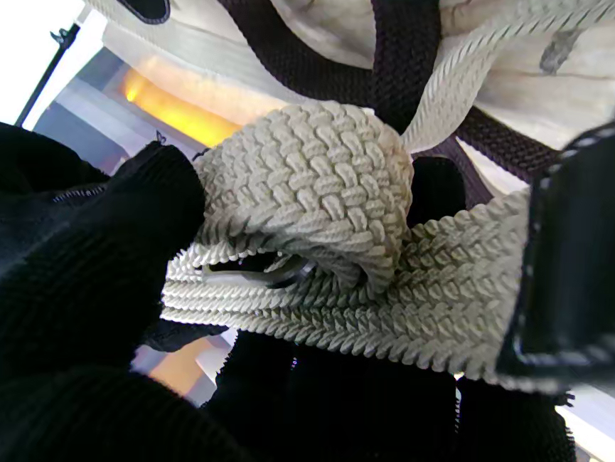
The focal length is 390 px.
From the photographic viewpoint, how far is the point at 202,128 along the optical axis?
28.42 inches

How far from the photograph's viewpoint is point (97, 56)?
88.4cm

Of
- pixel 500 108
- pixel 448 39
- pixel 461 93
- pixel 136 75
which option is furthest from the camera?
pixel 136 75

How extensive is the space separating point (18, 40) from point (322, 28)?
0.889m

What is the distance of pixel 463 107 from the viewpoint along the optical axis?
0.554 ft

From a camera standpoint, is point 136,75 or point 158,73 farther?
point 136,75

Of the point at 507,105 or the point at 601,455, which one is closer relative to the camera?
the point at 507,105

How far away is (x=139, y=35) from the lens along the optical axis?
1.227ft

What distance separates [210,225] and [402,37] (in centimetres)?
13.9

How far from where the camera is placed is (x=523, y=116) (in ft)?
0.658

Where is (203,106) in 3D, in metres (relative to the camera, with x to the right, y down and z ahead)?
(-0.190, -0.227, 0.716)

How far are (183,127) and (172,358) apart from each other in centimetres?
42.9

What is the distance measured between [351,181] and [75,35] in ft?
3.320

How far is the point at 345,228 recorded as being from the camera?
0.290 feet

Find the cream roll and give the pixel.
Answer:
(311,174)

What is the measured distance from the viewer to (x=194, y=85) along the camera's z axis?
0.603 meters

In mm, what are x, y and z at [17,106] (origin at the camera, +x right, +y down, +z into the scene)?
(-639, -274, 857)

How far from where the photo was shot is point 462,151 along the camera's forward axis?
0.908 feet
